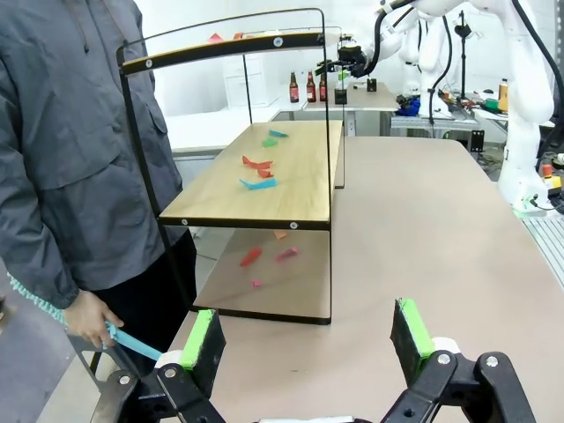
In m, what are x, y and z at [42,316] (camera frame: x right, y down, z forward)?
(-1.518, 0.623, 1.521)

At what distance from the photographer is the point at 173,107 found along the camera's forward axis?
75.25 inches

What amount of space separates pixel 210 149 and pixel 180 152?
0.128 m

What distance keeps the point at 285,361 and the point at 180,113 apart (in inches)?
78.27

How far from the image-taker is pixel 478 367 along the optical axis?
8.0 centimetres

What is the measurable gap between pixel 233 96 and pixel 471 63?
2.660 m

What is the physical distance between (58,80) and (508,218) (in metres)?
0.859

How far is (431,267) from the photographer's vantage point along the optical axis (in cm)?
47.2

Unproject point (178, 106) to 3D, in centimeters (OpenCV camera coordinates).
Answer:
(-70.9, -73.3, 195.5)

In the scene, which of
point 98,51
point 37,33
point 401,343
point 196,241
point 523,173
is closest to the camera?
point 401,343

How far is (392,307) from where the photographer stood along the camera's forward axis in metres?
0.412

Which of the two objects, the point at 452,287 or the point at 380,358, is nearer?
the point at 380,358

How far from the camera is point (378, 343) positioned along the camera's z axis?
367 mm

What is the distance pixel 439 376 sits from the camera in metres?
0.078

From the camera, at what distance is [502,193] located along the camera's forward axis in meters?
0.853

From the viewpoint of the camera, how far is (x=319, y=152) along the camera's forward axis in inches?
19.25

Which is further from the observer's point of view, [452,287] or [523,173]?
[523,173]

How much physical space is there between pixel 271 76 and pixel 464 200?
1.879m

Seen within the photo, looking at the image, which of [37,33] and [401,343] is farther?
[37,33]

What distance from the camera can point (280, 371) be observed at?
13.65 inches

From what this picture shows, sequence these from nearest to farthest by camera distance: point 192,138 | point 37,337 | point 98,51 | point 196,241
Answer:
point 98,51, point 192,138, point 37,337, point 196,241

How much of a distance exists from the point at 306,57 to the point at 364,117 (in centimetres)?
118.7

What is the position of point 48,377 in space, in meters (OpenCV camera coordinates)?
(-1.193, 0.806, 1.138)
